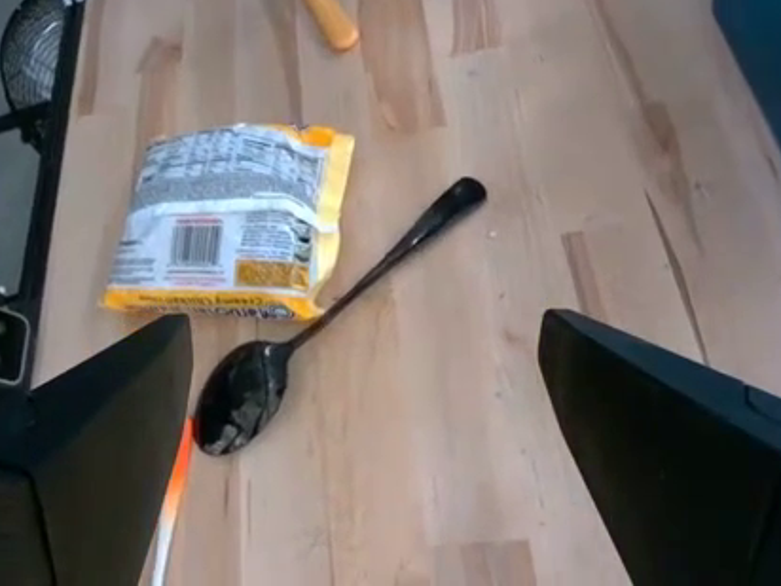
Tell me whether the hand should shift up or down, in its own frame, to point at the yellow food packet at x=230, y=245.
It's down.
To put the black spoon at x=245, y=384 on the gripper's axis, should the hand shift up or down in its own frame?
Move the gripper down.
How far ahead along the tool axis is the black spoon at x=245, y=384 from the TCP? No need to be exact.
18 cm ahead.
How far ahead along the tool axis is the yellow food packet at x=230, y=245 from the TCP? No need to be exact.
21 cm ahead.
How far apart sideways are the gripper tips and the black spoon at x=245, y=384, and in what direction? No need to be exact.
My estimate is 5 cm left.
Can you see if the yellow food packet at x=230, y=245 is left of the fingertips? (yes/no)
Yes.
